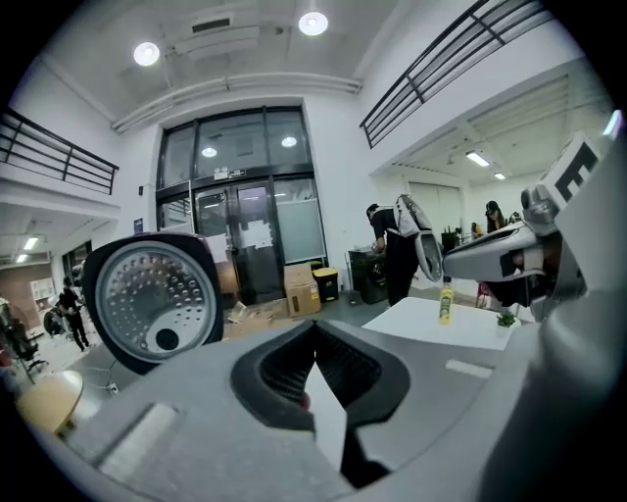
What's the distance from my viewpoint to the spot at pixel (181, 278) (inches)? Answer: Approx. 8.3 in
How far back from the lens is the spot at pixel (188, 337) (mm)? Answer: Approx. 211 mm
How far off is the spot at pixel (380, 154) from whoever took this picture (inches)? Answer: Approx. 94.1 in
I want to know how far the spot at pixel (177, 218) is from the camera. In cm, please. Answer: Approx. 238.0 cm
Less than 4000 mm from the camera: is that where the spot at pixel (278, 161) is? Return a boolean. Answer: True
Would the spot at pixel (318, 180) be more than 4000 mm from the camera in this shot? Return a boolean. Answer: False
